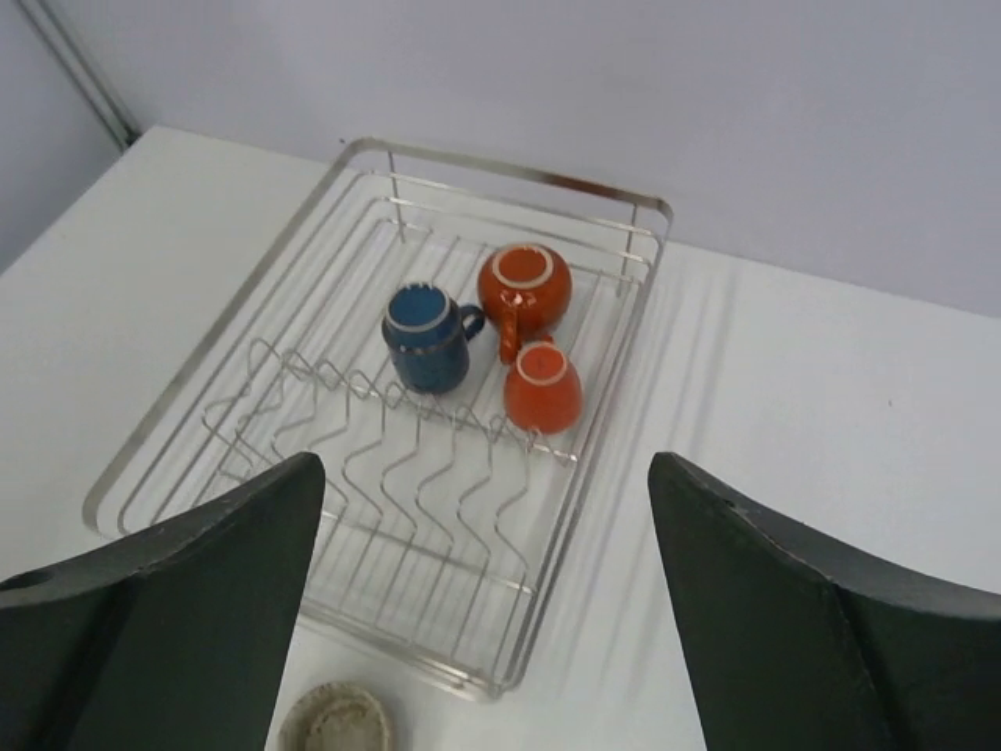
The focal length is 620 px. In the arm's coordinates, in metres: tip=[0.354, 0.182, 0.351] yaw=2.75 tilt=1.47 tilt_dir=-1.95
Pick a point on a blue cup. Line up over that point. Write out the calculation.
Blue cup: pixel (429, 329)
Where the gripper would land: (518, 677)
Error right in the picture ~ -0.060 m
Error up in the picture ~ 0.222 m
Picture right, in the arm's axes = (cos(yaw), sin(yaw)) = (cos(2.75), sin(2.75)) = (-0.924, 0.382)
Picture up, in the arm's axes = (-sin(yaw), cos(yaw)) = (-0.382, -0.924)
Move = error right * picture right + error up * picture up = -0.060 * (-0.924, 0.382) + 0.222 * (-0.382, -0.924) = (-0.029, -0.228) m
New position = tip + move = (0.354, 0.182) + (-0.029, -0.228) = (0.325, -0.046) m
Distance to move = sqrt((-0.029)**2 + (-0.228)**2) = 0.230 m
Lined up before the move (within 0.02 m)? 0.230 >= 0.02, so no
